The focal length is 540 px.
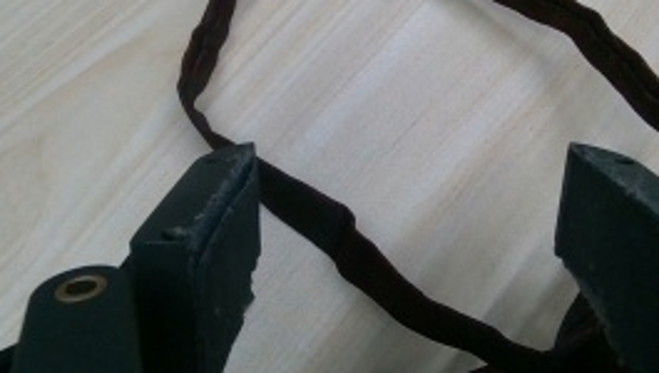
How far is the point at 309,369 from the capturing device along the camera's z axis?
0.141 meters

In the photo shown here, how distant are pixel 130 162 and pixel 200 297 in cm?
10.5

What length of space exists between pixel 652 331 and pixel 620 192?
0.78 inches

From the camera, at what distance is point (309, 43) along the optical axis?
0.578 feet

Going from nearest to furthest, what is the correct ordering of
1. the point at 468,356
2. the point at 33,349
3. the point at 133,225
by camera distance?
the point at 33,349, the point at 468,356, the point at 133,225

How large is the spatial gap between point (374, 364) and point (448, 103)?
0.079 metres

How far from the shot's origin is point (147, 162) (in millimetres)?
167

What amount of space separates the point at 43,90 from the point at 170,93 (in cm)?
4.3

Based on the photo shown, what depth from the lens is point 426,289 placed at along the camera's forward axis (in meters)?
0.145

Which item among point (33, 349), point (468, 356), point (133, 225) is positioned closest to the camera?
point (33, 349)

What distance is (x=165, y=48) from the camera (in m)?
0.181

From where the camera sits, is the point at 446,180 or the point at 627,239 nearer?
the point at 627,239

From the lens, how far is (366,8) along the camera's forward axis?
17.9 cm

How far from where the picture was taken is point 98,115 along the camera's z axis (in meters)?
0.174

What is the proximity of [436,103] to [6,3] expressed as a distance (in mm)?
156

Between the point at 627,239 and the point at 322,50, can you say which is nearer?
the point at 627,239

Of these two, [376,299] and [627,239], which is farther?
[376,299]

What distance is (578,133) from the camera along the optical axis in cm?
15.6

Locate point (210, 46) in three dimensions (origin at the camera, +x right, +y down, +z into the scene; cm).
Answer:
(-3.9, -4.6, 17.7)

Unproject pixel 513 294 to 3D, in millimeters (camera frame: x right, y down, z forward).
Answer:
(49, 29, 142)

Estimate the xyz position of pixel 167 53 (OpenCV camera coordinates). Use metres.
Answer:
(-0.053, -0.044, 0.180)

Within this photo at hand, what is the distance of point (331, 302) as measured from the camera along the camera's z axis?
0.147 m

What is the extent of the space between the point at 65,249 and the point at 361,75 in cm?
10.1
